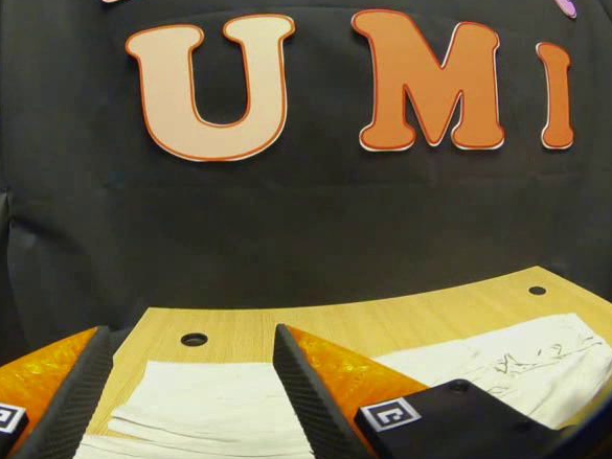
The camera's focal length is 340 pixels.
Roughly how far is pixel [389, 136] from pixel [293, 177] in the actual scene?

~8.8 inches

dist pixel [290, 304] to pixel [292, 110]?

~18.9 inches

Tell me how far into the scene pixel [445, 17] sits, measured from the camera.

~22.2 inches

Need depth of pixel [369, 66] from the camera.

~23.9 inches

